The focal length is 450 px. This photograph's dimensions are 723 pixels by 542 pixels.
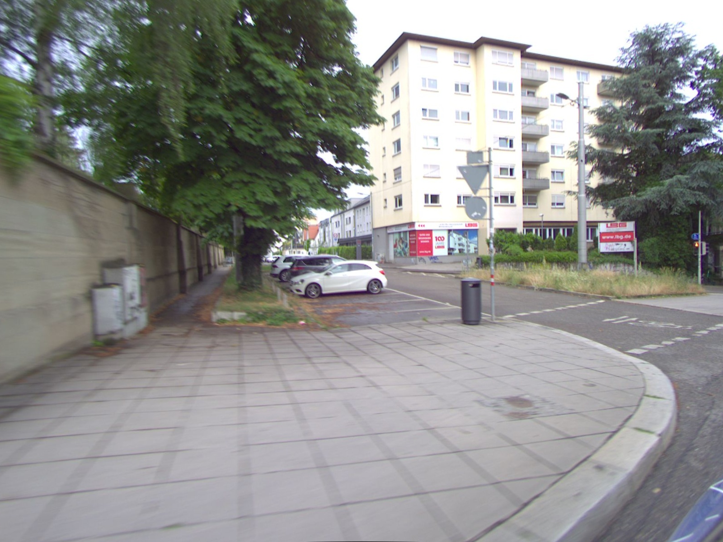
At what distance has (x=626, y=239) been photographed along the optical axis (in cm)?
3517

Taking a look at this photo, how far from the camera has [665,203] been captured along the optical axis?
3045 cm

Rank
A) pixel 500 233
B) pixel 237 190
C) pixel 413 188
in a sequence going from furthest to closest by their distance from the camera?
pixel 413 188
pixel 500 233
pixel 237 190

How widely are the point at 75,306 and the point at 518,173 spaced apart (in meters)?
45.0

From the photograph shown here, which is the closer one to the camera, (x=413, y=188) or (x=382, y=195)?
(x=413, y=188)

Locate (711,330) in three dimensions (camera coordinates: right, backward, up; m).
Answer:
(7.62, -9.75, -1.26)

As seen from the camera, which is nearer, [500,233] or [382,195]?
[500,233]

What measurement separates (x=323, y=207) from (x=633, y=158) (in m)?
32.8

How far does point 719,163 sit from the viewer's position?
99.9ft

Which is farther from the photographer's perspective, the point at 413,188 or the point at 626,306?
the point at 413,188

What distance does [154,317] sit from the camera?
12233 millimetres

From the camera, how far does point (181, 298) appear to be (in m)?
17.4

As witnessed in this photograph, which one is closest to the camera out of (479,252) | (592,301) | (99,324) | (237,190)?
(99,324)

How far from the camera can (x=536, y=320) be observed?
37.7 ft

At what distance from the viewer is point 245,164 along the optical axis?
1264cm

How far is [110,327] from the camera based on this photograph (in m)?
8.09

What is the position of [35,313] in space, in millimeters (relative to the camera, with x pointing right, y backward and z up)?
(-4156, -5756, -526)

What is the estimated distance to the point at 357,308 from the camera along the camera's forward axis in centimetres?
1482

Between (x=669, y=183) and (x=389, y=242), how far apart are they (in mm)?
26765

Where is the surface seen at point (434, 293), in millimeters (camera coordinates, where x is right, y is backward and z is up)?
(3049, -18876, -897)

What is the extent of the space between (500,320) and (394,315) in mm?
3180

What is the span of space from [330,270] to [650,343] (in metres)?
12.6

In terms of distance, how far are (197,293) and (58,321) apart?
1267cm
